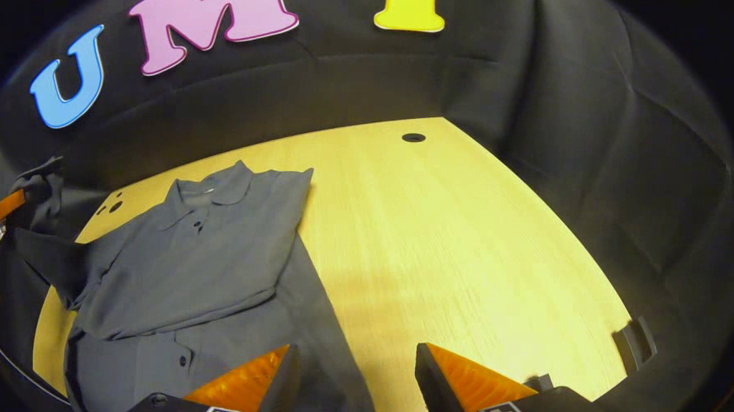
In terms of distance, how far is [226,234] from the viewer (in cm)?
36.2

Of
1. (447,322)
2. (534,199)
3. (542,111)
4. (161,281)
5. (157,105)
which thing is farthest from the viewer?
(542,111)

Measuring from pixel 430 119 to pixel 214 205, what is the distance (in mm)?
599

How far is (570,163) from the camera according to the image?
1.646 feet

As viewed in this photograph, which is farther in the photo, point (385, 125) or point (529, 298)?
point (385, 125)

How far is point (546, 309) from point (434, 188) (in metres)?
0.273

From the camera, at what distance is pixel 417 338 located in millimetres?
224

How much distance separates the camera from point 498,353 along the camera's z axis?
197 millimetres

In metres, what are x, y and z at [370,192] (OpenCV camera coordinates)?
(0.006, -0.025, 0.431)

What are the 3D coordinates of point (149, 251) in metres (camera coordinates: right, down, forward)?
(-0.391, 0.078, 0.351)

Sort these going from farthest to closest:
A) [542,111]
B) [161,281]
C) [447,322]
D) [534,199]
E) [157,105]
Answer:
[542,111]
[157,105]
[534,199]
[161,281]
[447,322]

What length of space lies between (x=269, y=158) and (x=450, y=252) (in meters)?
0.459

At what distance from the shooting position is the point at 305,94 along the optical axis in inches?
22.25

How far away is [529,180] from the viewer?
62.5cm

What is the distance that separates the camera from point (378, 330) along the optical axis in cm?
23.5

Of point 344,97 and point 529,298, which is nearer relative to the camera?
point 529,298

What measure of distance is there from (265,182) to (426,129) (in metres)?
0.422

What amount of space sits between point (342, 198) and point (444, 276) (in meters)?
0.215

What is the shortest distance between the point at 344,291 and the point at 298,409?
0.508ft

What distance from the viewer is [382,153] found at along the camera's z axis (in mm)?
545

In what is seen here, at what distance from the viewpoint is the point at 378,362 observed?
0.675 feet

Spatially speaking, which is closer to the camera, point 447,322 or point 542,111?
point 447,322

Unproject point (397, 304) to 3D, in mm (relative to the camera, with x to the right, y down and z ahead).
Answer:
(34, 116, 259)
